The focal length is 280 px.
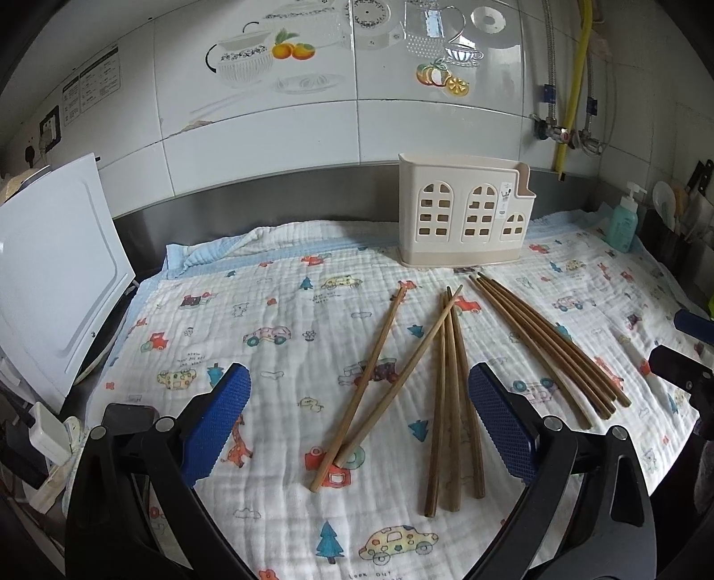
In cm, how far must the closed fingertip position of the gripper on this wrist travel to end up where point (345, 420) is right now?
9.5

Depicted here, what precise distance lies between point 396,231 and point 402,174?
0.135 meters

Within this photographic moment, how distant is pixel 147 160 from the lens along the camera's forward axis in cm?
33.2

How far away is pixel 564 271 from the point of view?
347mm

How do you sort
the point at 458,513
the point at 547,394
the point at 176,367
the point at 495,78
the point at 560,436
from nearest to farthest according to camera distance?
the point at 560,436, the point at 458,513, the point at 547,394, the point at 176,367, the point at 495,78

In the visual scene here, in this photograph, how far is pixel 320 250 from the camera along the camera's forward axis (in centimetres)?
40.9

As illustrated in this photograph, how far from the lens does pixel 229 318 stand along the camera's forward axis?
297 millimetres

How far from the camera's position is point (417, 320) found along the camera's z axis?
0.287 m

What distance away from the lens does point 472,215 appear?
0.321m

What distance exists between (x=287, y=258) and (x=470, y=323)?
0.882 ft

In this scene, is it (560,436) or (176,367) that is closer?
(560,436)

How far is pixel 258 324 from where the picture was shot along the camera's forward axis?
0.289m

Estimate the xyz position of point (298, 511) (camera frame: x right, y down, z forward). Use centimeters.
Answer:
(-4.2, 15.2, 13.8)

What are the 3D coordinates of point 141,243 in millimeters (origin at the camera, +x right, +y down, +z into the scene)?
(-415, -85, 395)

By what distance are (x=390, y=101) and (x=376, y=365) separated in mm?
392

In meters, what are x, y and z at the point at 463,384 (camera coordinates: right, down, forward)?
(0.091, 0.084, 0.220)

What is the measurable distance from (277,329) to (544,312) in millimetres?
310

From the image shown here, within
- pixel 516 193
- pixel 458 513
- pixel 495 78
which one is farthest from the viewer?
pixel 495 78

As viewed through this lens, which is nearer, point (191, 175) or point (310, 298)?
point (310, 298)

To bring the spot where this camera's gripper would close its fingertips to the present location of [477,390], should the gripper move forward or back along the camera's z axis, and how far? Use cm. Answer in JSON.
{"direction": "back", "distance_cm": 2.7}

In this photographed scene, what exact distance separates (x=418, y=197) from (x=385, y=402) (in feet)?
0.754

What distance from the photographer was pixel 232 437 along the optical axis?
183 mm

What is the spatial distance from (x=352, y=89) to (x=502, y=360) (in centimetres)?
42.2

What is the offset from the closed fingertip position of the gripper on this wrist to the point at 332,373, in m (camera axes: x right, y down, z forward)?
(-0.024, 0.041, 0.106)

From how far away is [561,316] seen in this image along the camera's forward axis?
27.3 centimetres

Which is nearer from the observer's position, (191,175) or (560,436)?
(560,436)

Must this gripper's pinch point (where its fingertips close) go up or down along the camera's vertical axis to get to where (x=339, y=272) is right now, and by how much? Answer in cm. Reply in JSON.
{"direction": "up", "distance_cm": 5.6}
